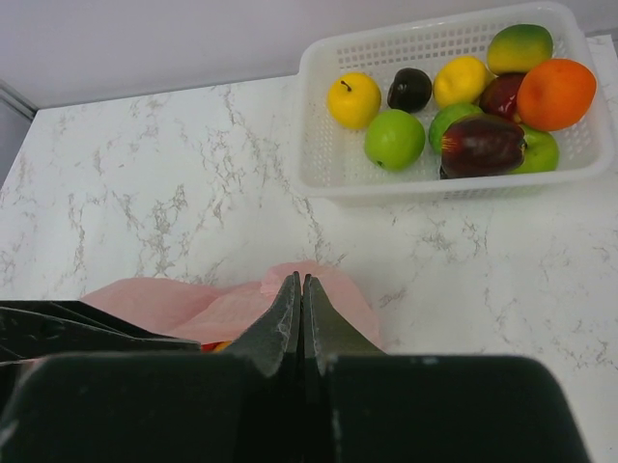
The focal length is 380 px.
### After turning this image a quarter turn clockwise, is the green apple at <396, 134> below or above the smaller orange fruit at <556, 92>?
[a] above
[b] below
a

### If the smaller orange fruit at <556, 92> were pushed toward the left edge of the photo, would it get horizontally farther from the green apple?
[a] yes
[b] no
b

